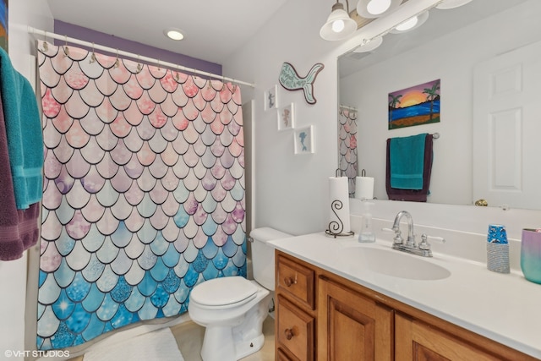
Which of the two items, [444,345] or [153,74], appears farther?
[153,74]

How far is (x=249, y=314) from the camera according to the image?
171 cm

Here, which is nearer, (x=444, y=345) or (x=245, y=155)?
(x=444, y=345)

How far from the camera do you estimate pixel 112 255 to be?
1.66 meters

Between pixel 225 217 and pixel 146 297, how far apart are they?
0.79 meters

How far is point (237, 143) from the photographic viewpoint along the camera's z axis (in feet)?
6.95

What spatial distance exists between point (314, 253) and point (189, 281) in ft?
4.19

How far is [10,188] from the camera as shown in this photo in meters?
0.79

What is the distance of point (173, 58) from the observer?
2553 mm

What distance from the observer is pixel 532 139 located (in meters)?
0.84

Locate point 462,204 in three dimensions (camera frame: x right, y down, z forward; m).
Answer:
(0.79, 0.10, 1.00)

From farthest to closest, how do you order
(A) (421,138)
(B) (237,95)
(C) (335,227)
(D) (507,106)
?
(B) (237,95)
(C) (335,227)
(A) (421,138)
(D) (507,106)

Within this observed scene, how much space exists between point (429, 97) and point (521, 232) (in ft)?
2.05

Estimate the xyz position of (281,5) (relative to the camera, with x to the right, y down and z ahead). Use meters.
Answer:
(0.08, -1.32, 1.85)

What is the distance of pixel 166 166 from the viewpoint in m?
1.82

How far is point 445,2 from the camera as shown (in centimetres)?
103

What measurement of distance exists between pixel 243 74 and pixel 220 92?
473 millimetres

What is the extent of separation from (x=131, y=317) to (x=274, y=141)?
65.3 inches

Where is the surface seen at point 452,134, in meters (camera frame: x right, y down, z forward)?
(0.76, -0.19, 1.03)

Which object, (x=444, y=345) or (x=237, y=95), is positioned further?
(x=237, y=95)

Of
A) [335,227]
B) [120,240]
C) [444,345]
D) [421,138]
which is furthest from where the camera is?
[120,240]

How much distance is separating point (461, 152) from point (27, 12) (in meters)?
2.33

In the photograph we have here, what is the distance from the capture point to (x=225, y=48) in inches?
97.3
